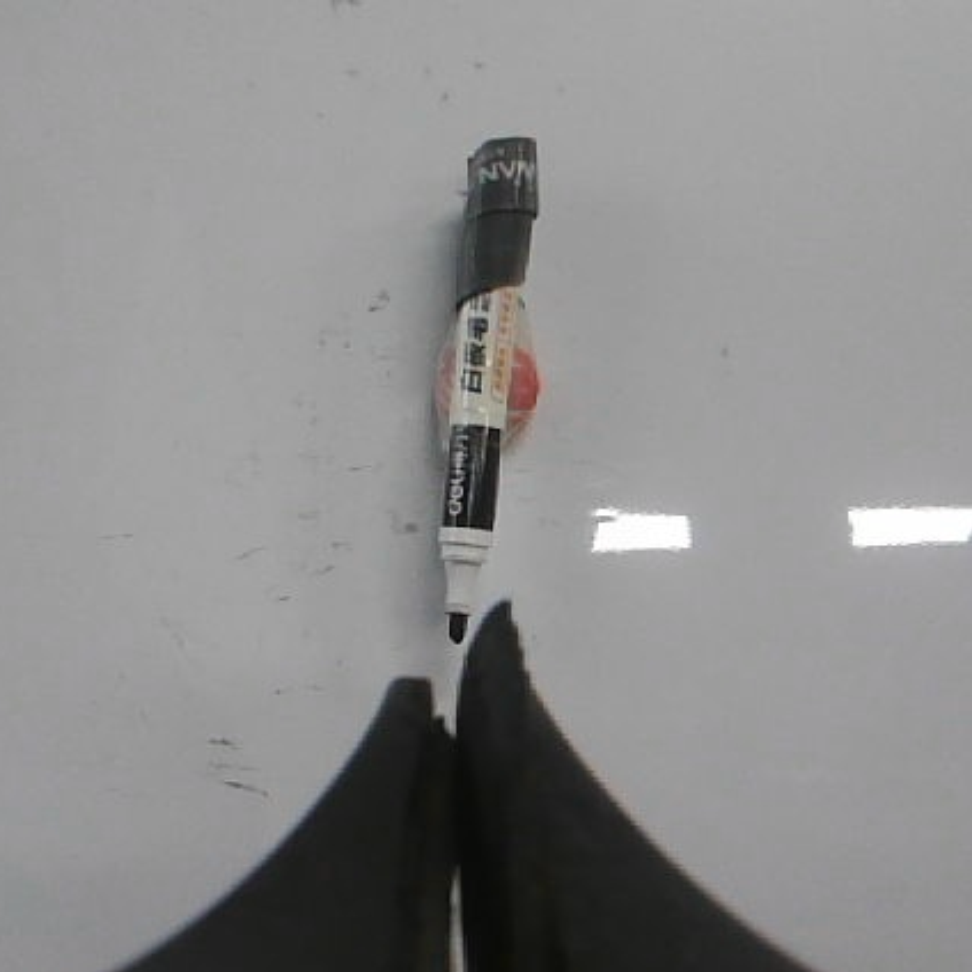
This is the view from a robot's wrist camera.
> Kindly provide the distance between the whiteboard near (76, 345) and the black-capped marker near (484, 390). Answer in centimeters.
12.7 cm
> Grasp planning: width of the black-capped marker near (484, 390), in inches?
0.6 in
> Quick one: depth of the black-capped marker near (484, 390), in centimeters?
30.3 cm
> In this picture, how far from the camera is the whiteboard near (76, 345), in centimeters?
33.8 cm
